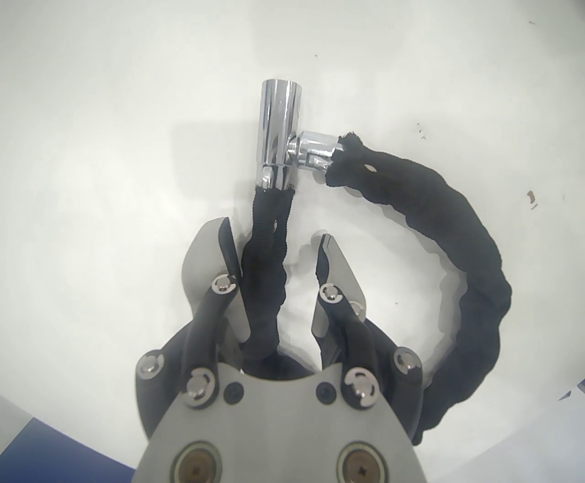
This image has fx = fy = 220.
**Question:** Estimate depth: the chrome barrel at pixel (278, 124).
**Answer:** 9.3 cm

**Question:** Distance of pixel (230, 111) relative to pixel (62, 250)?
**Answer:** 15.0 cm

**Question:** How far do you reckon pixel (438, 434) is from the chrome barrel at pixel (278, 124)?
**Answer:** 30.4 cm

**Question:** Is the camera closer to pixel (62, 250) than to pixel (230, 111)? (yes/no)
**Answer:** no

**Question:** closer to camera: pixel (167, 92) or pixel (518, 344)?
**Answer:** pixel (167, 92)

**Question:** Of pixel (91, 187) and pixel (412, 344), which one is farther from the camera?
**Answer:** pixel (412, 344)

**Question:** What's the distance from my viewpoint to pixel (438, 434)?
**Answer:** 19.7 cm

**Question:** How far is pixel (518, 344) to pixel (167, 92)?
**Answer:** 28.9 cm

